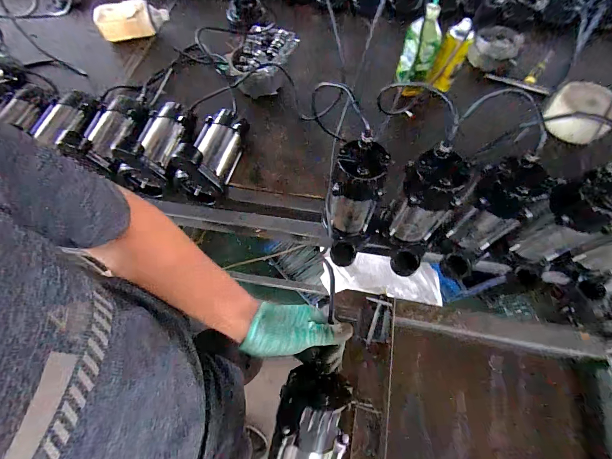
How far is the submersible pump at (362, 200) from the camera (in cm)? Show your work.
Edges: (368, 136), (336, 265)
True size ≈ 26.6 cm
Size in pixels = √((368 - 336)² + (265 - 136)²) = 133 px
Focal length ≈ 300 px
Depth = focal length × true size / size in pixels = 300 × 26.6 / 133 = 60.0 cm
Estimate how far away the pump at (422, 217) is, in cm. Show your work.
Edges: (465, 159), (390, 266)
True size ≈ 24.9 cm
Size in pixels = √((465 - 390)² + (266 - 159)²) = 131 px
Depth = focal length × true size / size in pixels = 300 × 24.9 / 131 = 57.0 cm
